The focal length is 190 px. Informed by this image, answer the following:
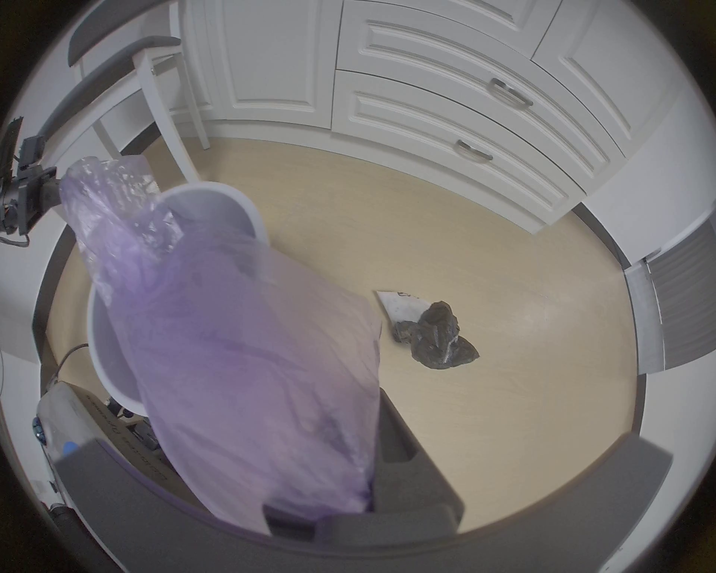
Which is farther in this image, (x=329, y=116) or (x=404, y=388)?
(x=329, y=116)

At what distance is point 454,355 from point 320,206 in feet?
1.413

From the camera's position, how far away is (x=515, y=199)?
0.465 m

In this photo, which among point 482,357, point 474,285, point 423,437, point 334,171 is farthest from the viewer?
point 334,171

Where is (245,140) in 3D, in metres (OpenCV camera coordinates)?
(-0.407, -0.535, 0.537)

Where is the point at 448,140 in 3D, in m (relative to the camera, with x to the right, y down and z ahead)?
(0.236, -0.380, 0.399)

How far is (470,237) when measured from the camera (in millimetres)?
496

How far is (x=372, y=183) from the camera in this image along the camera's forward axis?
20.23 inches

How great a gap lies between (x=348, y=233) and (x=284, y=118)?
1.426ft

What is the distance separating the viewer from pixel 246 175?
0.473 metres

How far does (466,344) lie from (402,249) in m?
0.269

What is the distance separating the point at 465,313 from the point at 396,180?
0.422 m

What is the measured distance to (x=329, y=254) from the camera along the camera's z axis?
1.367 feet

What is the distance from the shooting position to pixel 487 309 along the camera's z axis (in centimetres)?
42.3

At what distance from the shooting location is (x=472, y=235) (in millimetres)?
499

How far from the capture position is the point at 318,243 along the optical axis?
42.2 centimetres

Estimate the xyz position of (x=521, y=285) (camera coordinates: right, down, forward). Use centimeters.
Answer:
(48.8, -0.5, 46.8)

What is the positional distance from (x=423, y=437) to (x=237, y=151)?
954 mm

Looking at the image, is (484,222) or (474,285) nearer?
(474,285)

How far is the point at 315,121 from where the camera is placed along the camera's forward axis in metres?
0.448

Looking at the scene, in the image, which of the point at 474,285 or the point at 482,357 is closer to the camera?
the point at 482,357

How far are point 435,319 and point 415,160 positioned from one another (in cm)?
49.1

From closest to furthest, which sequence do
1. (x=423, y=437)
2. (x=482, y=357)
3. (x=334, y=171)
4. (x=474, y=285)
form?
(x=423, y=437)
(x=482, y=357)
(x=474, y=285)
(x=334, y=171)
